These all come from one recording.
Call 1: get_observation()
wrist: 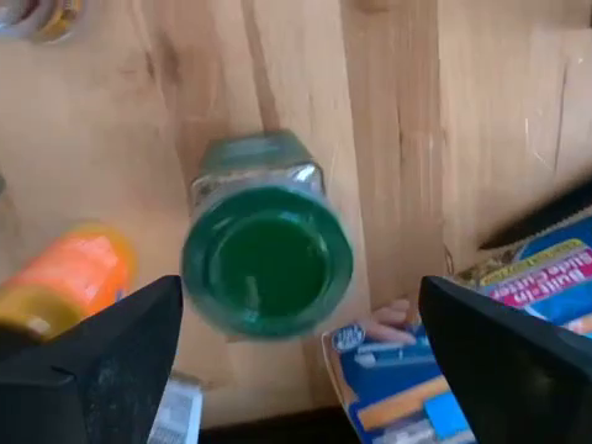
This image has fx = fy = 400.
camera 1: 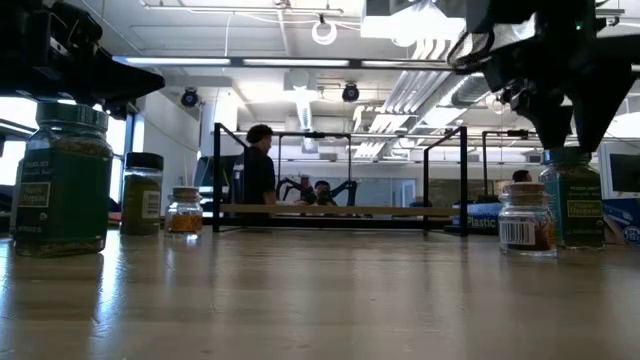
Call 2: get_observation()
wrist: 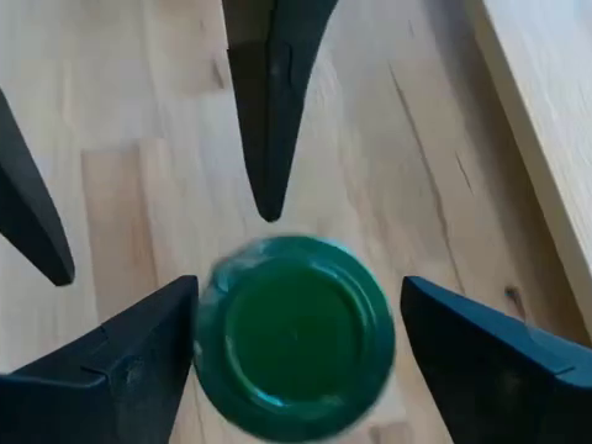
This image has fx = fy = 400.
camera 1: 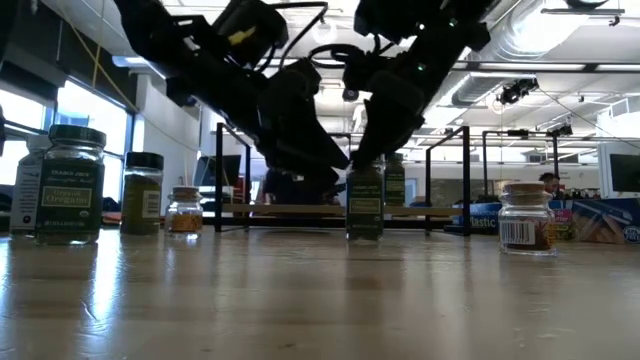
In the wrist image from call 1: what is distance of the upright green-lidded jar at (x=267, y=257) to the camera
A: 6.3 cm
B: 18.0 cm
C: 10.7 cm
C

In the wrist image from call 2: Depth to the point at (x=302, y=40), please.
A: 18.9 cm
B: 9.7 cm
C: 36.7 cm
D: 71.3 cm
B

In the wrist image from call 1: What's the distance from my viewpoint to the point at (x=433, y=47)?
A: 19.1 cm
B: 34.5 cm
A

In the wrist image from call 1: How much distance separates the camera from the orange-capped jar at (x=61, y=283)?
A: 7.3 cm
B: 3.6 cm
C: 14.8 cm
C

